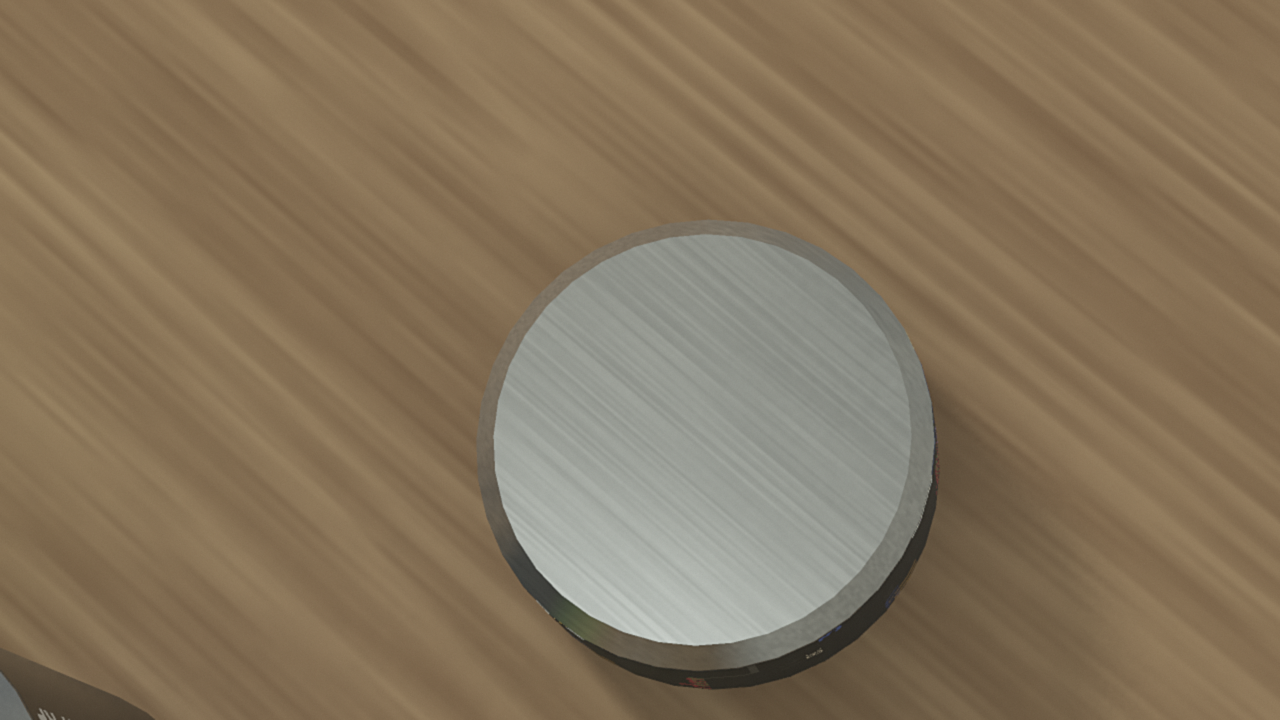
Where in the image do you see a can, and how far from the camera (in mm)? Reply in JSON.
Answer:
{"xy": [709, 454], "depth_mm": 535}

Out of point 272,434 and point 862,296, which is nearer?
point 862,296

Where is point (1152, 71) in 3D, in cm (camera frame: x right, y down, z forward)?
(10.1, -5.7, 57.8)

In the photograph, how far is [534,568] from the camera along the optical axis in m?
0.54

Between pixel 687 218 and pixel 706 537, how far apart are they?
0.261ft

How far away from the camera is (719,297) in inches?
21.34

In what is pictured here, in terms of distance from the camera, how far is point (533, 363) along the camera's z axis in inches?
21.40

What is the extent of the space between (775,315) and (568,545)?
0.187 feet

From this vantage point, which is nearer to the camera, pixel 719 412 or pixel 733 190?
pixel 719 412

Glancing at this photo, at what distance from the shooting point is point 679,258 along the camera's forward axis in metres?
0.55

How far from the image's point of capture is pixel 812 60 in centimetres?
58.8

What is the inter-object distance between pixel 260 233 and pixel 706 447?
0.376ft

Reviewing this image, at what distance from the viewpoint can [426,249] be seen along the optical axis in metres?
0.59

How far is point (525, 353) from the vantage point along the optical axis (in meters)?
0.54

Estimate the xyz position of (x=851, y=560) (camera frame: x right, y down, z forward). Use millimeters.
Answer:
(38, 36, 527)

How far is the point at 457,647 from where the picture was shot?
56.9cm

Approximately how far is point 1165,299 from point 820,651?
98mm

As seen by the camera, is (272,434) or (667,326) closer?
(667,326)
